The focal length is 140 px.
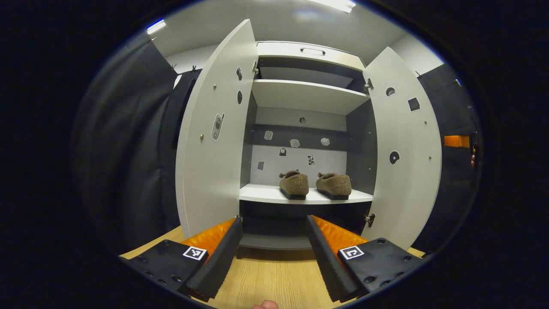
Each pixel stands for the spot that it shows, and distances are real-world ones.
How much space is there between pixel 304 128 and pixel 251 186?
44.3 cm

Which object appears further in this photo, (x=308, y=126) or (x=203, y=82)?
(x=308, y=126)

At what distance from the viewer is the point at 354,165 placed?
0.633 m

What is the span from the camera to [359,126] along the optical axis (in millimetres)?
591

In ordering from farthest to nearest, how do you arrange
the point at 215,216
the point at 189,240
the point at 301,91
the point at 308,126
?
the point at 308,126 → the point at 301,91 → the point at 215,216 → the point at 189,240

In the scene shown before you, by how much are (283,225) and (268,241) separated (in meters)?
0.188

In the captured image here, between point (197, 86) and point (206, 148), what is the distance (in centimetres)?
12.0

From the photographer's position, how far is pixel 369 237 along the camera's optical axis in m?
0.353

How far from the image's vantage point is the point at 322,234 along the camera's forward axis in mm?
103

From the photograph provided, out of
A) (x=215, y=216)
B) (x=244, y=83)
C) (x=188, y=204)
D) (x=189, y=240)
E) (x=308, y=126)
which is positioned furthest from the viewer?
(x=308, y=126)

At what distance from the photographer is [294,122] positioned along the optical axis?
723 mm

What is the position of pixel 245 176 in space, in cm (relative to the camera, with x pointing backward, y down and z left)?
(-61.2, 10.5, 12.9)

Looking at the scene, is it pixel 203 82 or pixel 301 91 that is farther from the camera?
pixel 301 91

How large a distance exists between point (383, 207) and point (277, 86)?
2.203ft

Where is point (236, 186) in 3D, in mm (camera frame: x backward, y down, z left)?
(-397, 104, 114)

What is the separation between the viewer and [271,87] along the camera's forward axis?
50.7cm

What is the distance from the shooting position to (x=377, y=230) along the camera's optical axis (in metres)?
0.327

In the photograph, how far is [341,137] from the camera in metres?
0.724

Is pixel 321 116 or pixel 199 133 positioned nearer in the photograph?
pixel 199 133

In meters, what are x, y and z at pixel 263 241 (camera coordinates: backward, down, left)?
(-0.483, 0.414, 0.047)

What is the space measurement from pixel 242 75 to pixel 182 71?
123.1 centimetres

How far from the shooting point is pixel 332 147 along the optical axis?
724 mm

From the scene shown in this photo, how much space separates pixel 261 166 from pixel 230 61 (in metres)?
0.578
